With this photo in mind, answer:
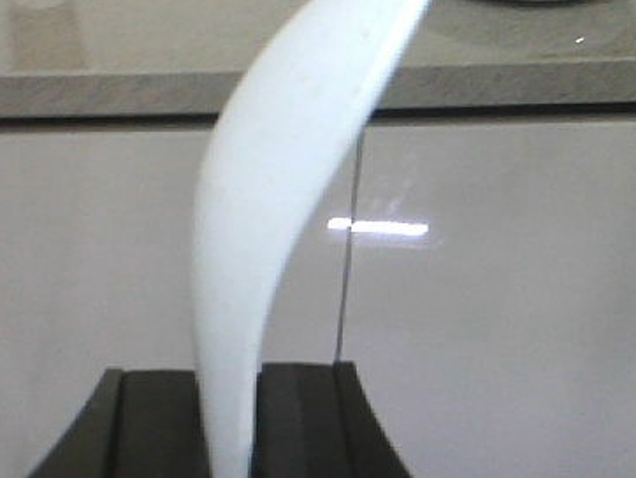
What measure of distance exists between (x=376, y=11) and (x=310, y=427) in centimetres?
4.9

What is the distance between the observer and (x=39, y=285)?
2.724ft

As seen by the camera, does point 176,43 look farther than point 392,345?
No

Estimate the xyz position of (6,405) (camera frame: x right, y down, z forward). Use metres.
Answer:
(-0.340, 0.182, 0.930)

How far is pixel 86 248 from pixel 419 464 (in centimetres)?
48.5

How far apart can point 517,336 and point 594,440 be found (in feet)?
0.68

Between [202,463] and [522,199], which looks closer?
[202,463]

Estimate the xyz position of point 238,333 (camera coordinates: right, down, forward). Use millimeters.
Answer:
(-10, 11, 104)

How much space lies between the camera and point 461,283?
0.88 metres

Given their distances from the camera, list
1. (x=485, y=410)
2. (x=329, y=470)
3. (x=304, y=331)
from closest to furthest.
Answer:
(x=329, y=470) → (x=304, y=331) → (x=485, y=410)

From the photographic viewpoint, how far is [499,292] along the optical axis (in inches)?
35.19

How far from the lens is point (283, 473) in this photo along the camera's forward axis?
9.5cm

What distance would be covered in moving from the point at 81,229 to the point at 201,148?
153 millimetres

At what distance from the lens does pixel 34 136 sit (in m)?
0.72

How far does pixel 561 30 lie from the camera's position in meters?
0.76

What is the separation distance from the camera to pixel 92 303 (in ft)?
2.79

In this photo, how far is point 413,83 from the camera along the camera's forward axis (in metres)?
0.72
